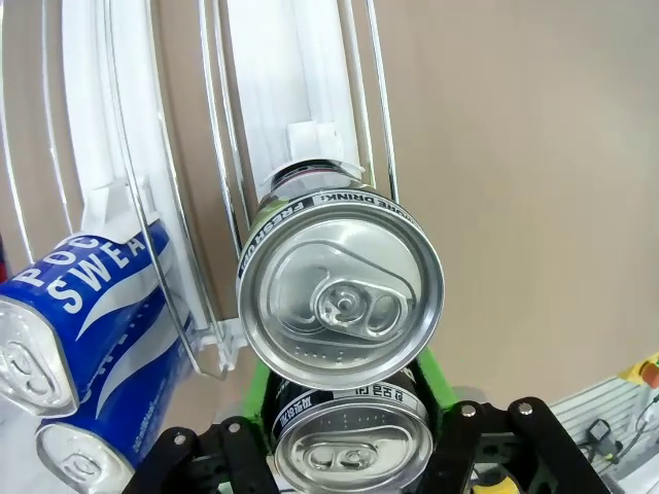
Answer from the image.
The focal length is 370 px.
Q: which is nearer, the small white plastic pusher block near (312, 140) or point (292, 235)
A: point (292, 235)
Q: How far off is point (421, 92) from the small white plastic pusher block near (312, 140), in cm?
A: approximately 7.8cm
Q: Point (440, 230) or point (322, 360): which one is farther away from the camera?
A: point (440, 230)
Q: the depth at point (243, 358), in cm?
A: approximately 26.4cm
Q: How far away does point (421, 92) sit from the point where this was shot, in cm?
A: approximately 21.6cm
